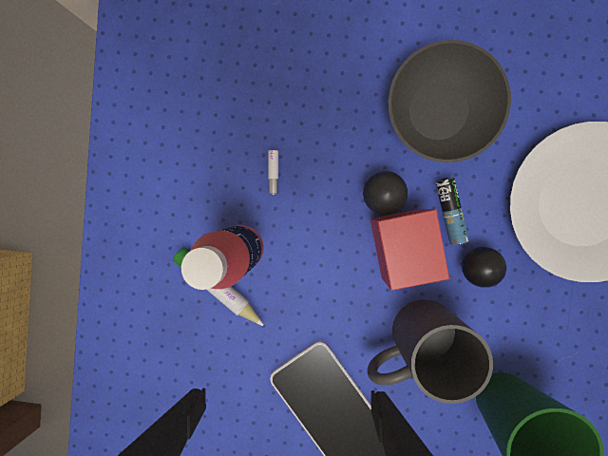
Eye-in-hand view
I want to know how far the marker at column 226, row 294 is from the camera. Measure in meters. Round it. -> Its depth is about 0.38 m.
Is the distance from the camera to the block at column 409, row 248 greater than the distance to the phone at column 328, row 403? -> Nope
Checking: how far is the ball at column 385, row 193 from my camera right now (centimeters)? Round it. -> I'd say 34 cm.
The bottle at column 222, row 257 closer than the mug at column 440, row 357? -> Yep
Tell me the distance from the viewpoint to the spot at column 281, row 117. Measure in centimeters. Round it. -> Estimated at 39 cm.
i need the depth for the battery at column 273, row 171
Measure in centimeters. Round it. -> 38 cm.
